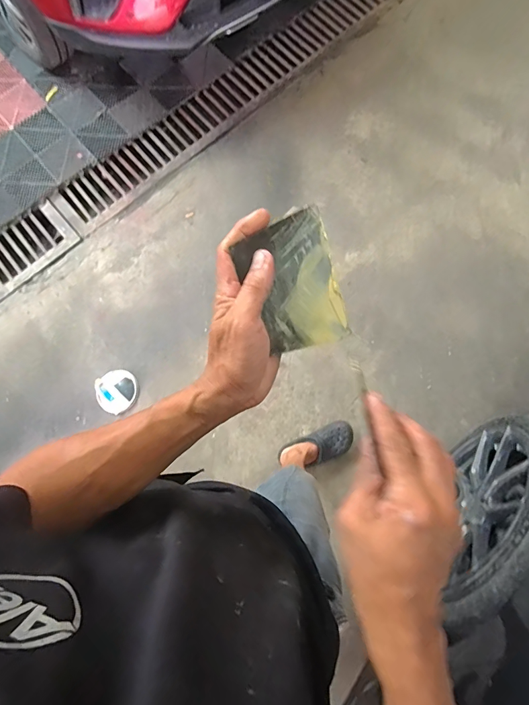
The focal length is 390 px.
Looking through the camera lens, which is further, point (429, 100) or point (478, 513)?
point (429, 100)

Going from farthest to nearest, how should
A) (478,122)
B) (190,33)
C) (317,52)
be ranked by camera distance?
(317,52) > (478,122) > (190,33)

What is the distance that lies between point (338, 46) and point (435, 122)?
1.995 ft

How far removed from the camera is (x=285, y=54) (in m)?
1.809

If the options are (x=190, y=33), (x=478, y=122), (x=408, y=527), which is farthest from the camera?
(x=478, y=122)

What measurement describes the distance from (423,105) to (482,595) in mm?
1831

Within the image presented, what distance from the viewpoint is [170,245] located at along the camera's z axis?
5.064 feet

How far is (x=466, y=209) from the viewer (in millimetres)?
1549

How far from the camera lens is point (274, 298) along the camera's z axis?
13.45 inches

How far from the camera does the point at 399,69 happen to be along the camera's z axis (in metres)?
1.743

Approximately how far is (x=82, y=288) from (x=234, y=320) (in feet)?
4.690

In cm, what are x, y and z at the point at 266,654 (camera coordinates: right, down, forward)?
(0.1, 21.4, 27.3)

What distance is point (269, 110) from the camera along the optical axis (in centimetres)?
173.7

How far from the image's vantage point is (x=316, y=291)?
34.7 centimetres

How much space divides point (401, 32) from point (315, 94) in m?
0.522

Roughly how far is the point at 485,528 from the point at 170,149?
6.280 ft

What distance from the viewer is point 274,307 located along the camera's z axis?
34.3 cm

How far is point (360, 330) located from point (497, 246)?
655mm

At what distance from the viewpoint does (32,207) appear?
162.6 centimetres

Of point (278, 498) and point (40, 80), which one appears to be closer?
point (278, 498)

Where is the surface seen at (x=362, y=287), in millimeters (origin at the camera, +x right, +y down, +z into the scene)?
(372, -247, 1467)

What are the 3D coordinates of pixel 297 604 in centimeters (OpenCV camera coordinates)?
(2.9, 22.5, 34.3)

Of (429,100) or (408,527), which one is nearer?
(408,527)
